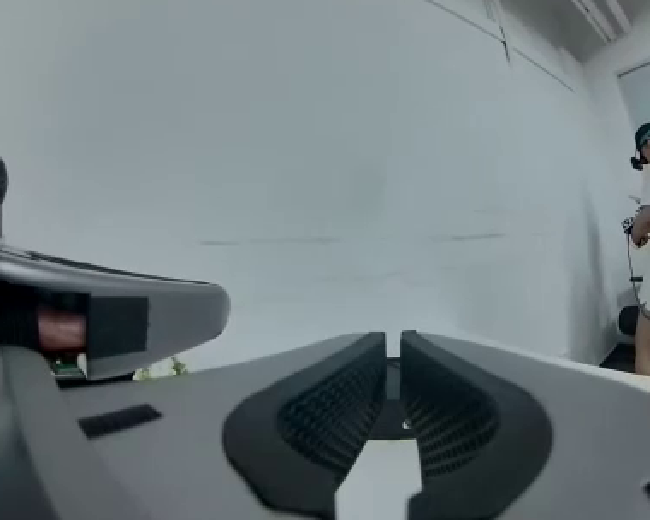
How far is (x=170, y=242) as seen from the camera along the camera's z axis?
567 millimetres

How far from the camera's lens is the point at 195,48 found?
0.54 metres

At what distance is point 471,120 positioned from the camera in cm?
78.4

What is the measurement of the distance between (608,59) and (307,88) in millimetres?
2737

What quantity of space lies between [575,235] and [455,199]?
0.99m

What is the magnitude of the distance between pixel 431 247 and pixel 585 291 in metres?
1.27

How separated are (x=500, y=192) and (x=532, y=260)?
0.36 m

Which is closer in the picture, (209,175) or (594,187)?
(209,175)

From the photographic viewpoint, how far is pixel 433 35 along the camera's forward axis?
28.52 inches

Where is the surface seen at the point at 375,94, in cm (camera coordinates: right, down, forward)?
(13.6, -50.1, 67.5)

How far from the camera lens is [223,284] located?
0.60 meters

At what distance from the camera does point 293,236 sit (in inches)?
25.10

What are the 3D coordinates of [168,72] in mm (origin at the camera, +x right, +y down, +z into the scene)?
(-427, -441, 530)

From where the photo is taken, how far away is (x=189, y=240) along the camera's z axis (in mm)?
576

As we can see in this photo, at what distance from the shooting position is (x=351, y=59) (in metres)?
0.65

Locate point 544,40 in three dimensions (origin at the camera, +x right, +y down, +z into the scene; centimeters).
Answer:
(152.9, -156.7, 99.5)

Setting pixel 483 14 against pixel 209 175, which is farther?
pixel 483 14

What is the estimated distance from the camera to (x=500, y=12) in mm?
833

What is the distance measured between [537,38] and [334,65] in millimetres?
1731

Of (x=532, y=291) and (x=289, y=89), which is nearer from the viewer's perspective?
(x=289, y=89)

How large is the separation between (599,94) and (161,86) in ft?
9.71

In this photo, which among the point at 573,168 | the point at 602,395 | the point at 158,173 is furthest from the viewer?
the point at 573,168

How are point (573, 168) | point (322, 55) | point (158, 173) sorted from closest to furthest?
1. point (158, 173)
2. point (322, 55)
3. point (573, 168)
